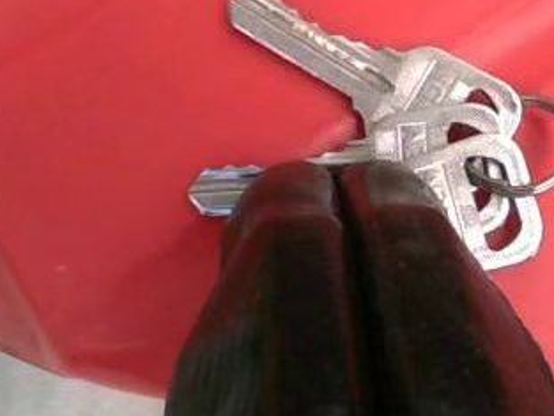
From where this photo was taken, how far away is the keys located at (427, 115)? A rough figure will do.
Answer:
109 millimeters
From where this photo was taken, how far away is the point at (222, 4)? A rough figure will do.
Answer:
118 millimeters
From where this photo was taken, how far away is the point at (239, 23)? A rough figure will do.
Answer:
116 millimeters
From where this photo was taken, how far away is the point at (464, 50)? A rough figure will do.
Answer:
116 millimeters
